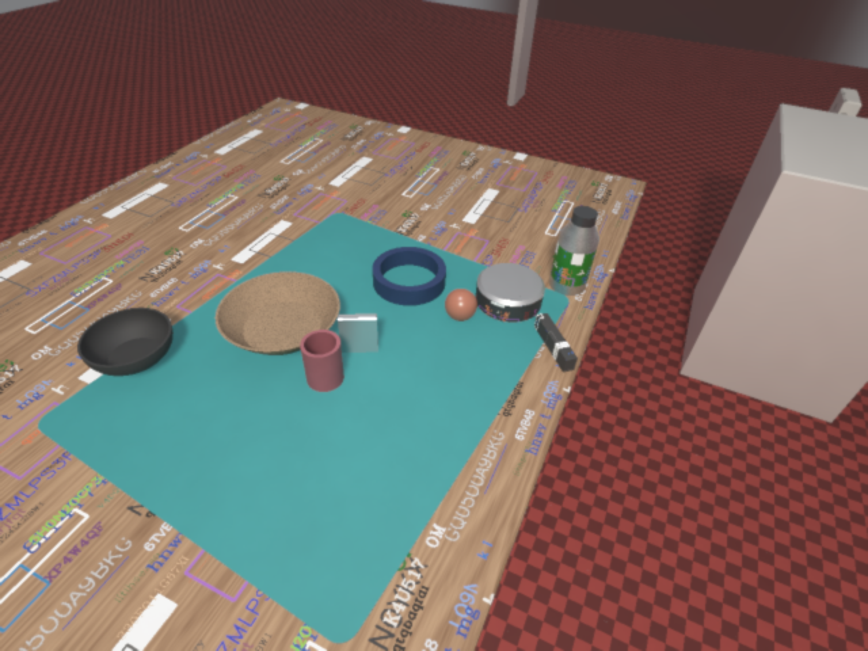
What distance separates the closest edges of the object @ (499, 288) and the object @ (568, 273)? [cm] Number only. 2.7
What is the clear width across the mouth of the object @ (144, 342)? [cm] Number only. 8.7
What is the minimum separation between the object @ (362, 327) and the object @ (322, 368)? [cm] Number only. 2.0
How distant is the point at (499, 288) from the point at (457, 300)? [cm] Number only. 5.9
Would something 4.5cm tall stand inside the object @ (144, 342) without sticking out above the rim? No
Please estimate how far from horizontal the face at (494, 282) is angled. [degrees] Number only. 0
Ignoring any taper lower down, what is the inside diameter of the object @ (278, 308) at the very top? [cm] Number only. 13.3
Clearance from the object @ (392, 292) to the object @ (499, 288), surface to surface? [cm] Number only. 4.3
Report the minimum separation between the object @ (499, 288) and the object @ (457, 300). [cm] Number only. 0.8
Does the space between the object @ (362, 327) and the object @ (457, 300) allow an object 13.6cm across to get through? No
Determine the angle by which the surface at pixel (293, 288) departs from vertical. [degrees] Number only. 39
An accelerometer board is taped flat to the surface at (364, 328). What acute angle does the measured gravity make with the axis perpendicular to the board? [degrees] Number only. 90
